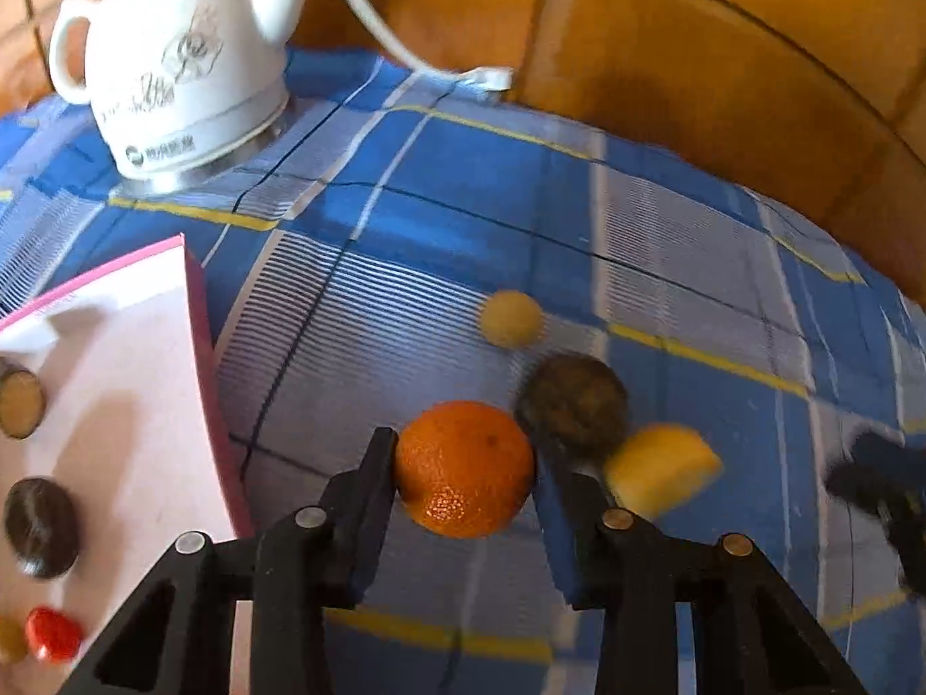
Would you be wrong to say the white electric kettle is in neither the centre nor the right of the picture?
A. no
B. yes
Answer: A. no
From the camera's view, to catch the white electric kettle before it topples sideways into the yellow chunk, put the support on its left or right side?
A. left
B. right
Answer: B. right
Turning the image 90 degrees clockwise, in which half would the yellow chunk land, top or bottom?
A. bottom
B. top
Answer: A. bottom
Would a gripper entering from the right border of the photo reach the pink-rimmed white tray at <129, 366> sooner than one entering from the left border?
A. no
B. yes
Answer: A. no
For which would a laser rangefinder at the camera measure a shorter light flight time: the orange at <465, 467> or the yellow chunk?
A. the yellow chunk
B. the orange
Answer: B. the orange
If both were the same real size, which would look bigger in the photo: the small yellow round fruit at <510, 319> or the orange at <465, 467>?
A. the small yellow round fruit
B. the orange
Answer: B. the orange
